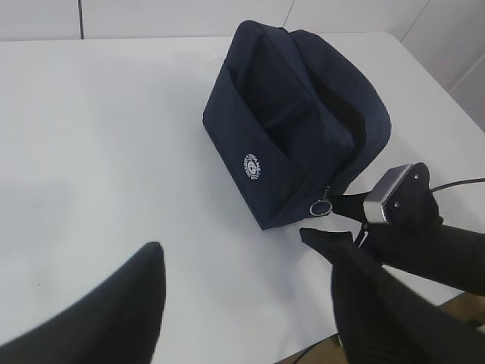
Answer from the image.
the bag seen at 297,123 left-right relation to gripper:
right
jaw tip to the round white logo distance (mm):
368
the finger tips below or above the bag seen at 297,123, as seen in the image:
below
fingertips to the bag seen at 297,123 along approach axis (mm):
300
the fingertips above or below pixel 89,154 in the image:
below
